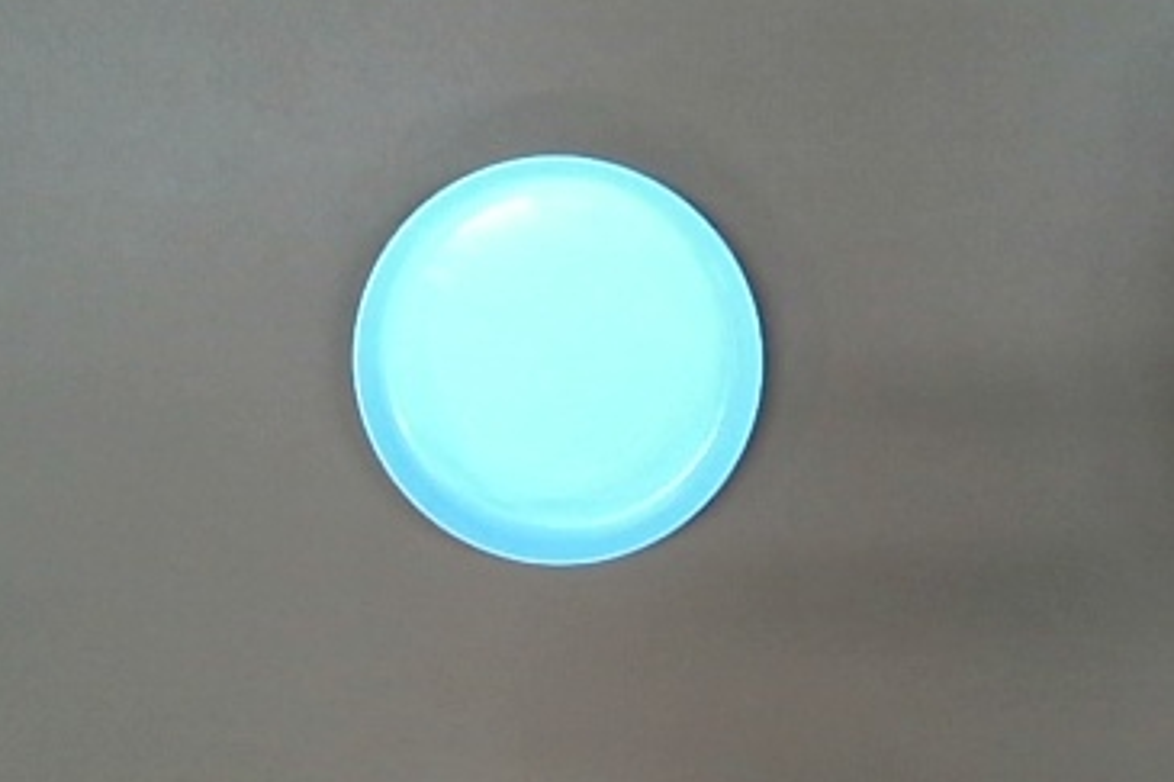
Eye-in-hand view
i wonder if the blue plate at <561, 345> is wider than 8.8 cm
Yes.
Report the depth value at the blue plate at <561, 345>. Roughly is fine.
The z-distance from the camera to the blue plate at <561, 345> is 58 cm.
